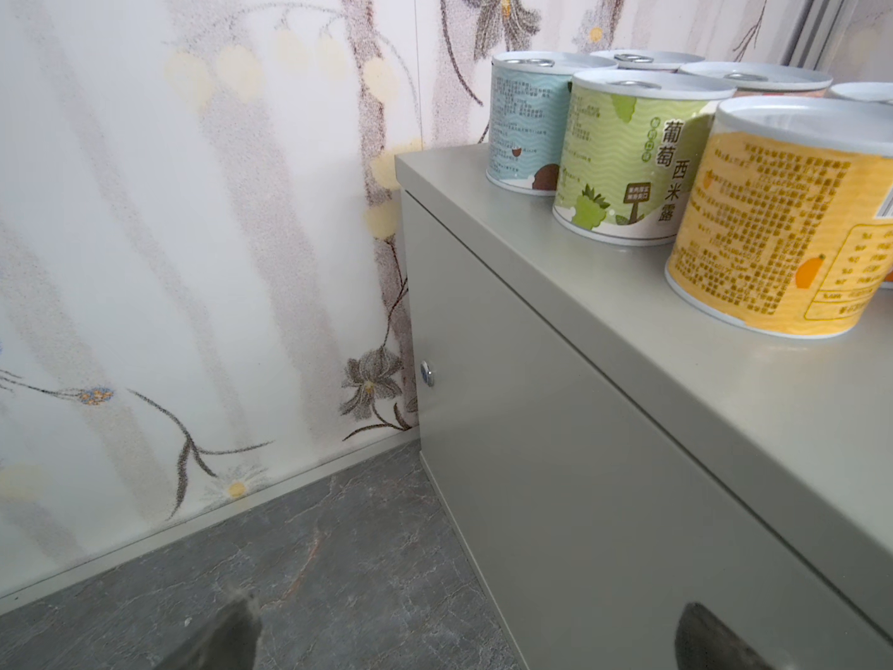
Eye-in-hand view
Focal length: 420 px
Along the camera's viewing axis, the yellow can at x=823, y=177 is 13 centimeters out.
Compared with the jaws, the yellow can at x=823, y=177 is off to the right.
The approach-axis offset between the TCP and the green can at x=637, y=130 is 15 centimeters.
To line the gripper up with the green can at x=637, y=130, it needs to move 8 centimeters right.
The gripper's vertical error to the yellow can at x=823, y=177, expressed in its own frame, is 8 centimeters up.
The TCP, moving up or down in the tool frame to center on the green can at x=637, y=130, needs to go 9 centimeters up.
